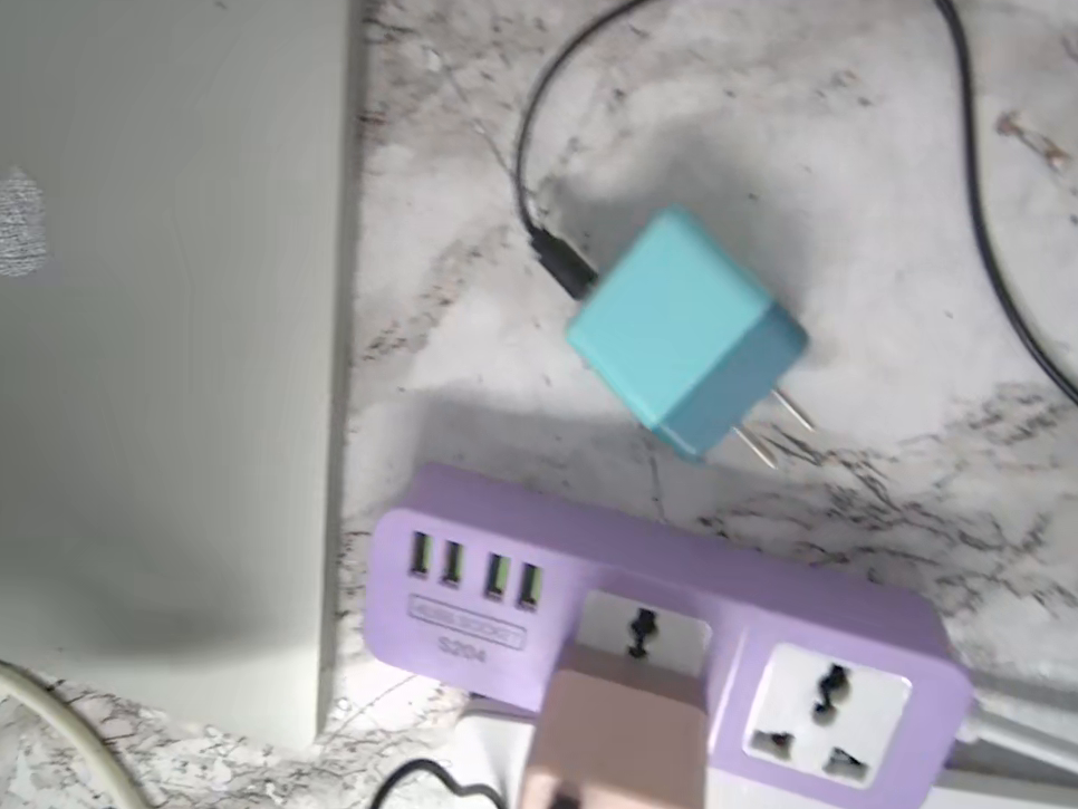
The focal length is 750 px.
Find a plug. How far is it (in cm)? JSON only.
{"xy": [617, 754], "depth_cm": 17.2}
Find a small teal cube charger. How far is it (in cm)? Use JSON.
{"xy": [685, 331], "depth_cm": 17.6}
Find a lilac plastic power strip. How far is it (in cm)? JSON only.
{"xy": [477, 638], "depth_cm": 21.1}
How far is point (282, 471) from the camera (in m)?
0.234
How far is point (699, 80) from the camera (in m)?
0.189
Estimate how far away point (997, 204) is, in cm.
18.2
